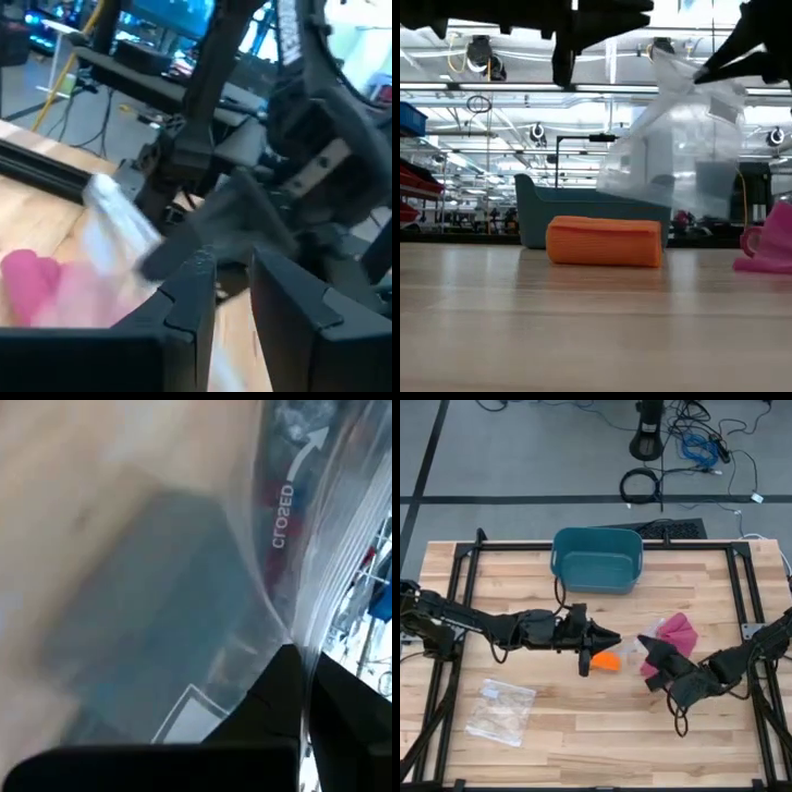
camera-to-point at [359, 653] distance	377.4 cm
d_depth(the point at [224, 425], the point at [344, 759])	45.3 cm
distant one of the point at [149, 464], the point at [28, 602]	the point at [149, 464]
the point at [107, 536] depth value	36.9 cm
estimated 3D distance, the point at [149, 464] to the point at [344, 759]	36.1 cm
lens-to-point at [315, 669] distance	8.6 cm
direct distance the point at [107, 536]–the point at [224, 425]	26.1 cm
